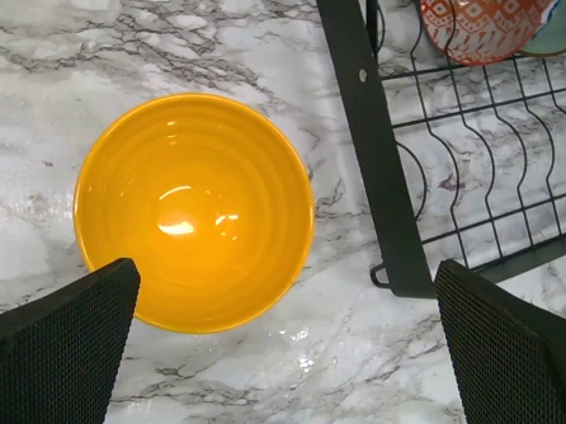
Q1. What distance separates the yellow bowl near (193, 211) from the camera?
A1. Roughly 11.9 inches

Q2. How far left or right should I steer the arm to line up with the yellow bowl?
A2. 2.5 inches to the left

